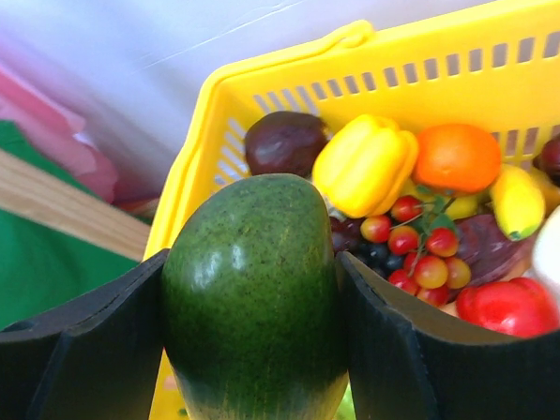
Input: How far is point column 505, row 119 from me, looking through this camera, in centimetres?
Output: The camera is 32.5 cm from point column 505, row 119.
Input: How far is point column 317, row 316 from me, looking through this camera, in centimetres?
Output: The camera is 10.5 cm from point column 317, row 316.
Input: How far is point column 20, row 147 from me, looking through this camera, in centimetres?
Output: The camera is 41.6 cm from point column 20, row 147.
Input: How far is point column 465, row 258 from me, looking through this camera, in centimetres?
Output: The camera is 31.1 cm from point column 465, row 258.
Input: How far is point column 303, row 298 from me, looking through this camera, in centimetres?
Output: The camera is 10.1 cm from point column 303, row 298.
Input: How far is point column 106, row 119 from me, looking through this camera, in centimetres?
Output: The camera is 52.2 cm from point column 106, row 119.
